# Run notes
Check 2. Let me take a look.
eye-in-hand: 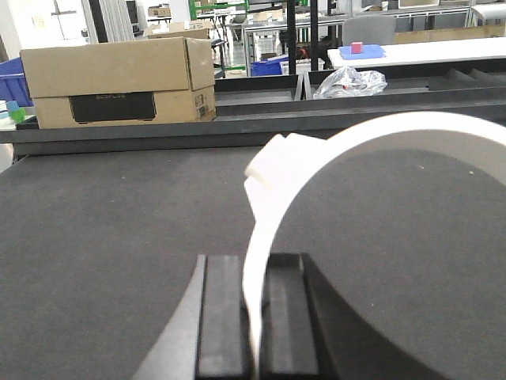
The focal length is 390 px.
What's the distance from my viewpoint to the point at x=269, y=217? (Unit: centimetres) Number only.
10.9
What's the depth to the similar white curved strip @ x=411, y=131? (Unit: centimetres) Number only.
12.2
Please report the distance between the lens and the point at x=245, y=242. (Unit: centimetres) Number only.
65.4
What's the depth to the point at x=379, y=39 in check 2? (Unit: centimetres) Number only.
301.5
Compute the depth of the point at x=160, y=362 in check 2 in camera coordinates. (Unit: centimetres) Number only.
7.5
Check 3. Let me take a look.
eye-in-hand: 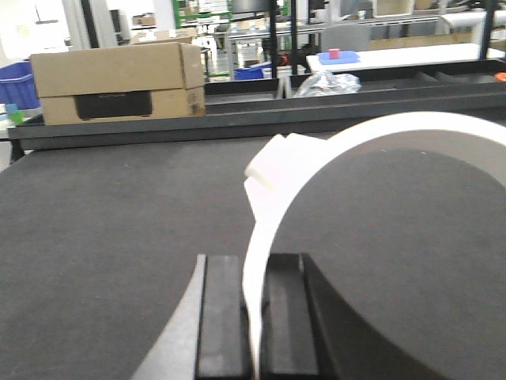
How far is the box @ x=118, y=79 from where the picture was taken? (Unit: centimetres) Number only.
112.6
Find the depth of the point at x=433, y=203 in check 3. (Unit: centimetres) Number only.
73.9
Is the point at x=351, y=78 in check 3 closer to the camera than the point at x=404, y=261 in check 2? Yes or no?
No
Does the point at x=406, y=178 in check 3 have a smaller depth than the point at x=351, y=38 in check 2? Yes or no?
Yes
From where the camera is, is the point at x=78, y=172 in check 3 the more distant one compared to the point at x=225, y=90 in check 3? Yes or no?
No
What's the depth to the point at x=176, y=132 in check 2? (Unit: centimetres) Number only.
104.6
